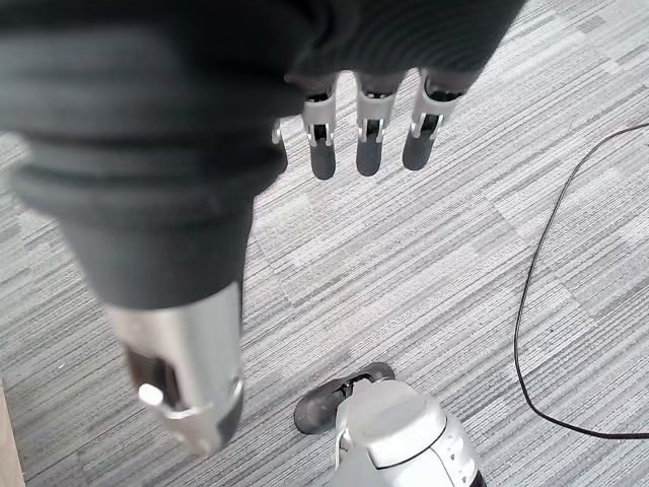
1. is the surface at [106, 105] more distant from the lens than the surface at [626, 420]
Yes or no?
No.
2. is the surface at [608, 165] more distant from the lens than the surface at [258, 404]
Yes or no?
Yes.
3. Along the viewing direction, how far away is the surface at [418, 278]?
600mm.
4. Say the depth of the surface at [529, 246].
606mm.
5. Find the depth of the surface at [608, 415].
515mm.
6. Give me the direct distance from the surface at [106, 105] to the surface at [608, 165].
885mm.
